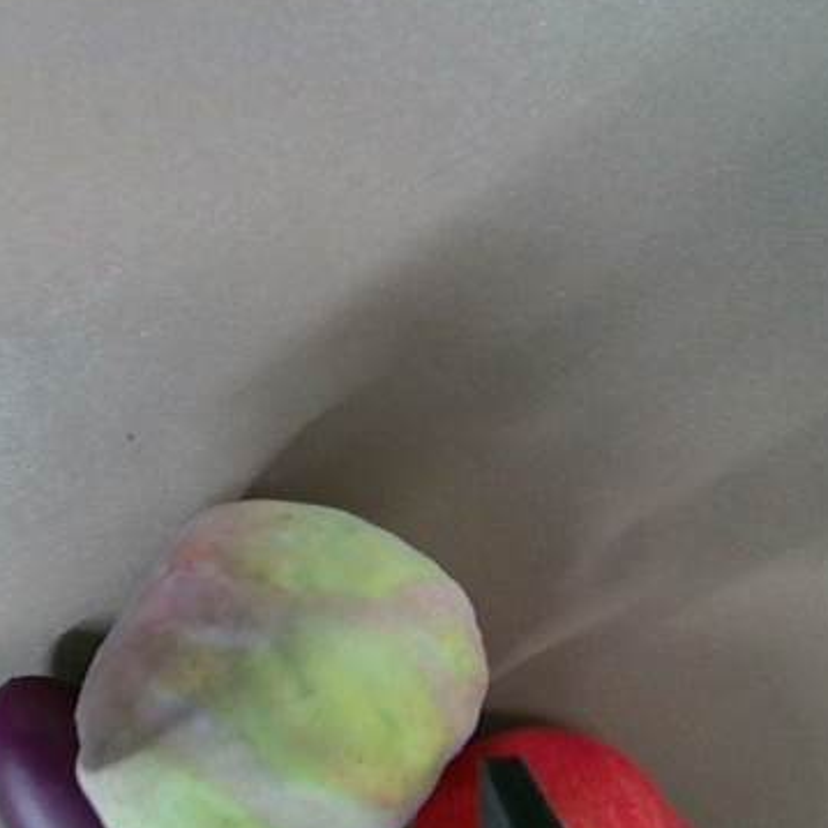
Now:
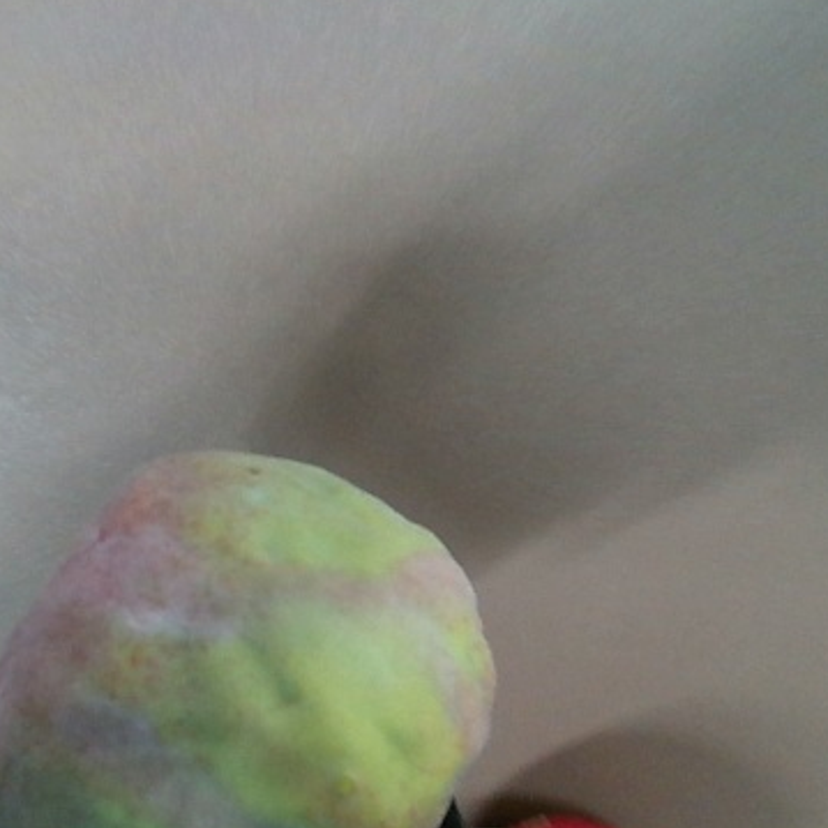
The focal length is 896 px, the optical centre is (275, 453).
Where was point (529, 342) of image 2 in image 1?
[582, 274]
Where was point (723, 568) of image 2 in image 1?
[805, 543]
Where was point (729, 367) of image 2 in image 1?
[815, 304]
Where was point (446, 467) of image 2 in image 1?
[487, 419]
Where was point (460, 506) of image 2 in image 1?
[502, 465]
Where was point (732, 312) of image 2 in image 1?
[818, 239]
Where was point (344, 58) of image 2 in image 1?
out of view
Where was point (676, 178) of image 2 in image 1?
[754, 81]
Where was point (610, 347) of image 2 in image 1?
[675, 280]
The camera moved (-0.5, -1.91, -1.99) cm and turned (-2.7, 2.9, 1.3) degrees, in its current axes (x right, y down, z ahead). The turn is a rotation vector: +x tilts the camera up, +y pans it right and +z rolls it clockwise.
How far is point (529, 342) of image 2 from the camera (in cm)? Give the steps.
Same point in image 1: (582, 274)
Lens distortion: small
With the camera's turn undone = (582, 274) rotated by (2.7, -2.9, -1.3) degrees = (531, 226)
Shift in y = 226 − 342 = -116 px
Pixels from centre = 226 − 453 = -227 px
Depth = (focal length × move down − pixels from centre × move ahead) / shift = (896 × (-1.91) − (-227) × (-1.99)) / (-116) = (-1711.36 − 451.73) / (-116) = -2163.09 / (-116) = 18.6 cm
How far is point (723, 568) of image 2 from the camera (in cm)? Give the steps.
Same point in image 1: (805, 543)
Lens distortion: small
With the camera's turn undone = (805, 543) rotated by (2.7, -2.9, -1.3) degrees = (745, 487)
Shift in y = 487 − 568 = -81 px
Pixels from centre = 487 − 453 = 34 px
Depth = (focal length × move down − pixels from centre × move ahead) / shift = (896 × (-1.91) − 34 × (-1.99)) / (-81) = (-1711.36 − (-67.66)) / (-81) = -1643.7 / (-81) = 20.3 cm
